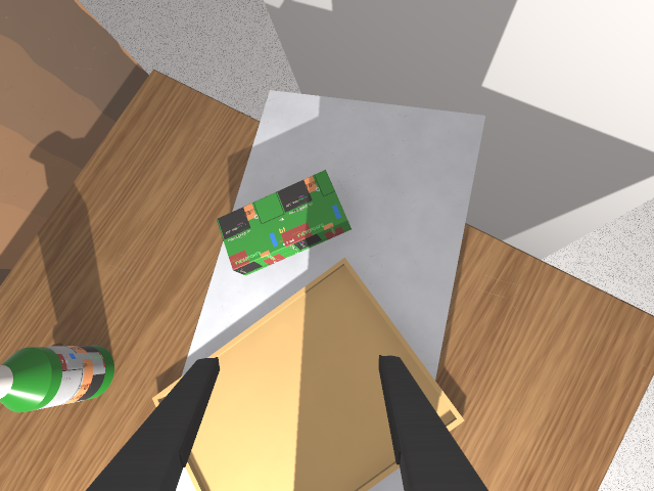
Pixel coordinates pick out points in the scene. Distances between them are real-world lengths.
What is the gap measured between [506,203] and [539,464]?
642 millimetres

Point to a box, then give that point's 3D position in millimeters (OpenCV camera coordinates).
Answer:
(283, 224), at (-48, -23, 420)

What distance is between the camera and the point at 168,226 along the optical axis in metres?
0.49

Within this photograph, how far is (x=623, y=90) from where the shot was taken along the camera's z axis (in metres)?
0.46

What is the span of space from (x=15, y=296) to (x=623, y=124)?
83.7cm

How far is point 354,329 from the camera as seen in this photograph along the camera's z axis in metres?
0.42

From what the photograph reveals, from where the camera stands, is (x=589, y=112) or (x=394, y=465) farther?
(x=589, y=112)

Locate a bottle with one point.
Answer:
(54, 376)

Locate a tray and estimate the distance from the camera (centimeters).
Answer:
(307,396), 40.9 centimeters

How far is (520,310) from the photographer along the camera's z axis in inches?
15.52

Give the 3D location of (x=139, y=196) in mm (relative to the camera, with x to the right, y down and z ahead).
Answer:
(-250, -65, 511)

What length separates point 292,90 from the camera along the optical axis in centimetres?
136.3

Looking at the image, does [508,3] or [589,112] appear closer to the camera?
[508,3]

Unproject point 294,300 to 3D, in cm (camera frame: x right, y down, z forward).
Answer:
(-3.6, 6.2, 43.1)

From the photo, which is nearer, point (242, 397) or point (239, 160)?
point (242, 397)

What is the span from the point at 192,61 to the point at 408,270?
1421 mm

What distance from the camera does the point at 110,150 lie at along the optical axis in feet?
1.76

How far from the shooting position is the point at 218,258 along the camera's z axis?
1.535 feet

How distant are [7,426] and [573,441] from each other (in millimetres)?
634

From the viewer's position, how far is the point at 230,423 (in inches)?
16.40
